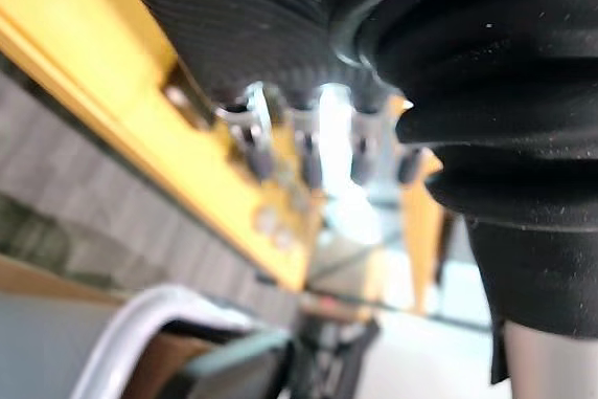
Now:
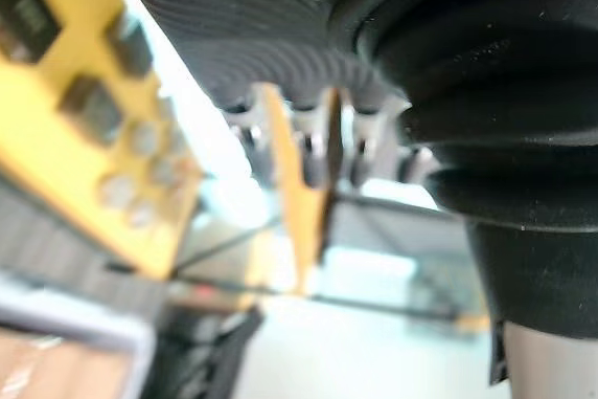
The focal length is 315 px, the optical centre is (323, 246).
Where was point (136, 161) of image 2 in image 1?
[279, 194]
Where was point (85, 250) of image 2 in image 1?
[239, 266]
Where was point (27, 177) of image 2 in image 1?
[209, 215]
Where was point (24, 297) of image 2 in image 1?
[223, 316]
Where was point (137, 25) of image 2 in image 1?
hidden
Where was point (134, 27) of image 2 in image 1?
hidden
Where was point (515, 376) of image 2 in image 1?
on the gripper
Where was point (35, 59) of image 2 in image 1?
[210, 125]
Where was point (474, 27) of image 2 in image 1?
on the gripper
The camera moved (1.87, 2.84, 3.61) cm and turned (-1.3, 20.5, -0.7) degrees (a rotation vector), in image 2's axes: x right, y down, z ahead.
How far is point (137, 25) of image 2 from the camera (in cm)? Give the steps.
Match in image 1: hidden, so can't triangulate
Depth by eye ≈ 69.5 cm
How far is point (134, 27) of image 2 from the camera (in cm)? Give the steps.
Match in image 1: hidden, so can't triangulate
Depth by eye ≈ 68.7 cm
